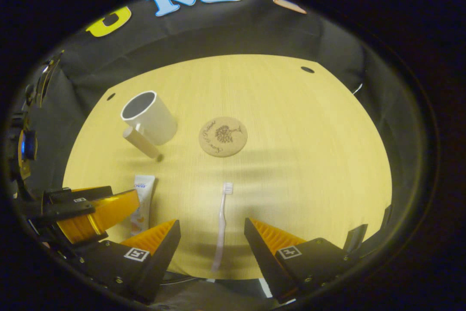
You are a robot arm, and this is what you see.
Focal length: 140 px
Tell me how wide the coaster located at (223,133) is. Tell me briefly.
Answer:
The coaster located at (223,133): about 8.3 cm.
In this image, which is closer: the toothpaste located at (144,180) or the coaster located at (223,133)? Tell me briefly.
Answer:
The nearer one is the toothpaste.
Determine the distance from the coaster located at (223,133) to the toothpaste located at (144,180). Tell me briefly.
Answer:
~16.0 cm
